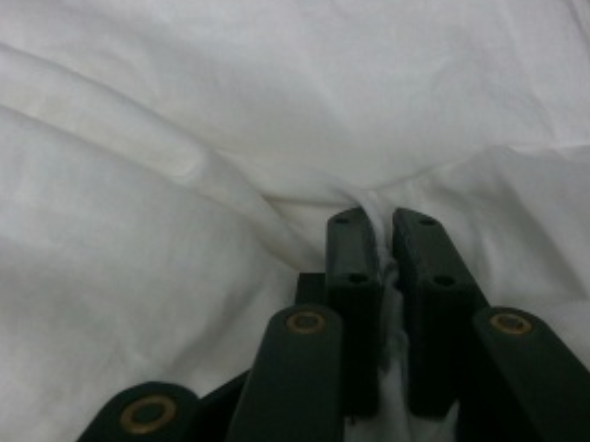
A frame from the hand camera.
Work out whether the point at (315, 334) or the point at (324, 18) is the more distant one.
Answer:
the point at (324, 18)
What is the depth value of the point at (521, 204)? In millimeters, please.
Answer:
102 mm
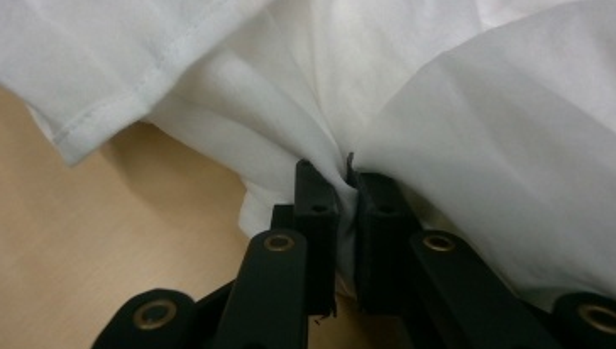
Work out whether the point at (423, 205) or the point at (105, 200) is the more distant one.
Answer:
the point at (105, 200)
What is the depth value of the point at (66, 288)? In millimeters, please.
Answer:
128 mm
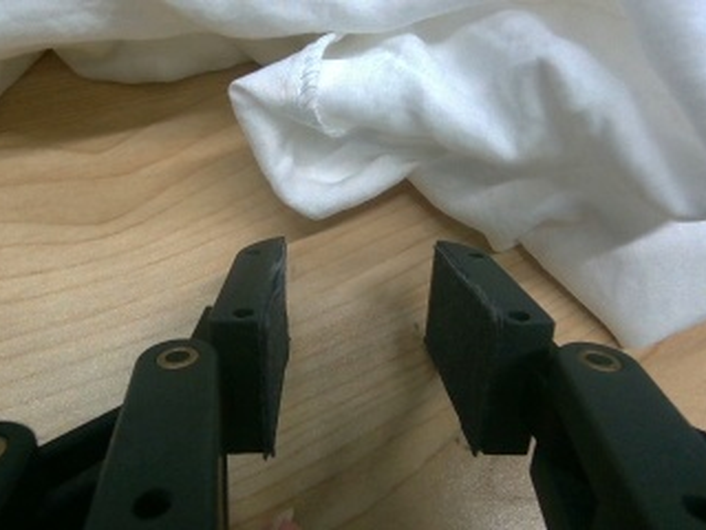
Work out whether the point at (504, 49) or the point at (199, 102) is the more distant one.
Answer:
the point at (199, 102)
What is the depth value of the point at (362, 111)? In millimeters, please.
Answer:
115 mm
